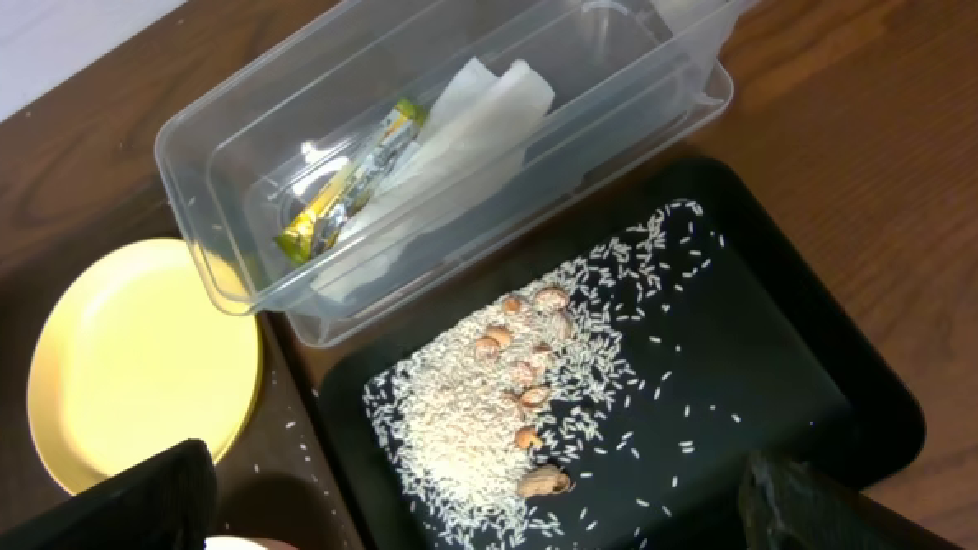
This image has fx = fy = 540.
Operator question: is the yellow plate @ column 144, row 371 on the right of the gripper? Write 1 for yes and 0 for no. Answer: 0
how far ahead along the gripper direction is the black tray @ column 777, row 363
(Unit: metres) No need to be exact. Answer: 0.18
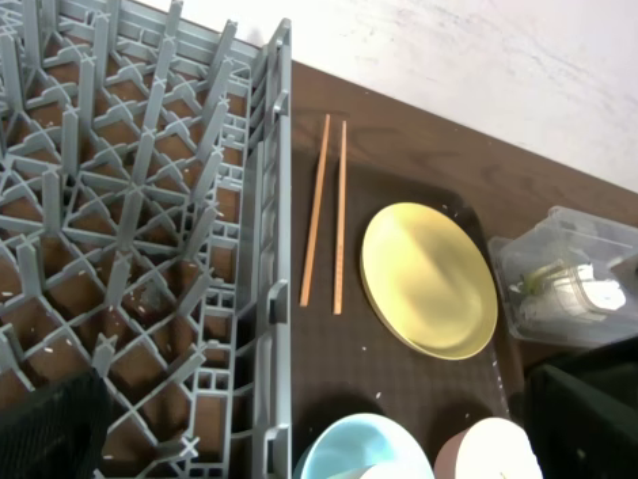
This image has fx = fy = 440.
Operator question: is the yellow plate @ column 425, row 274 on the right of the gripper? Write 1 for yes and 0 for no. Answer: 1
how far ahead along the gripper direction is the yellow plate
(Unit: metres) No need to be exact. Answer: 0.37
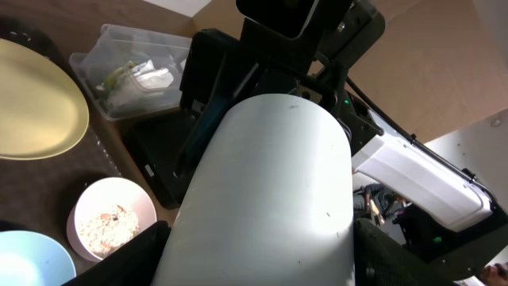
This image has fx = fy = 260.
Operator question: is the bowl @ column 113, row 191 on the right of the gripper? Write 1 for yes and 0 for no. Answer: 0
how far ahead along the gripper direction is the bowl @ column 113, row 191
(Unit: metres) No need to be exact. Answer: 0.24
